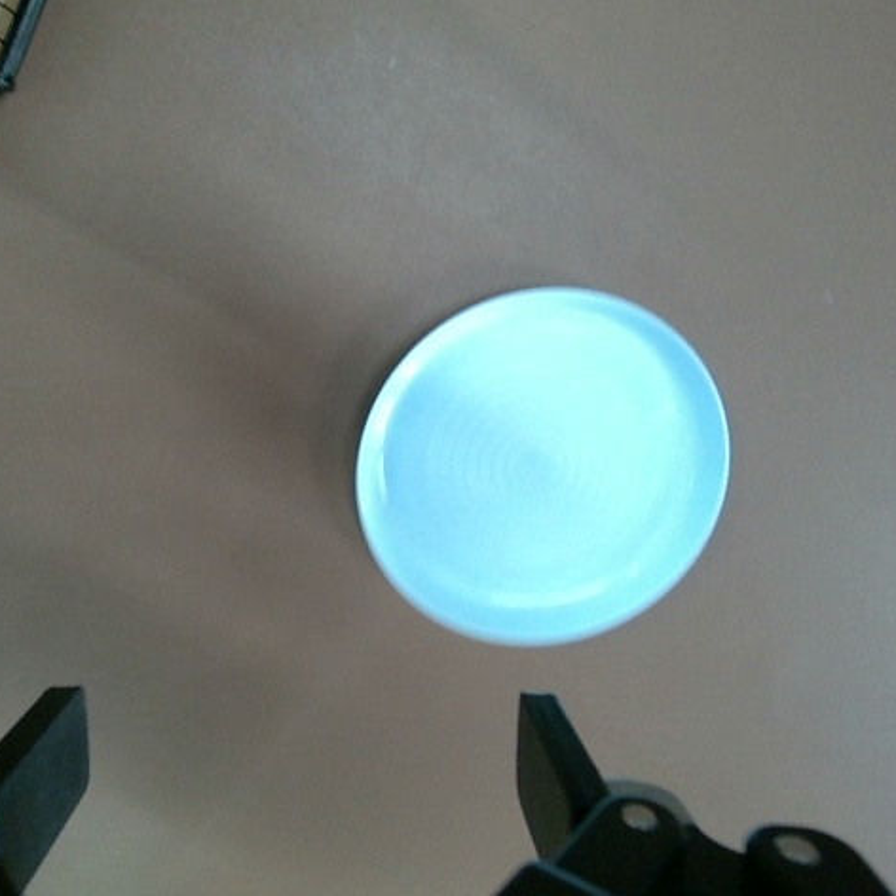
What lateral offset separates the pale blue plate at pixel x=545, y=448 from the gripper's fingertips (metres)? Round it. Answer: 0.11 to the right
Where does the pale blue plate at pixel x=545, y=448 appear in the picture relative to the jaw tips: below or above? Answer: above
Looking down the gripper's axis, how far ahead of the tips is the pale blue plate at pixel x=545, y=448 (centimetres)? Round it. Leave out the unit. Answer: 21
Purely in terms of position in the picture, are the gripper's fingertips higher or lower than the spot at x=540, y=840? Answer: higher
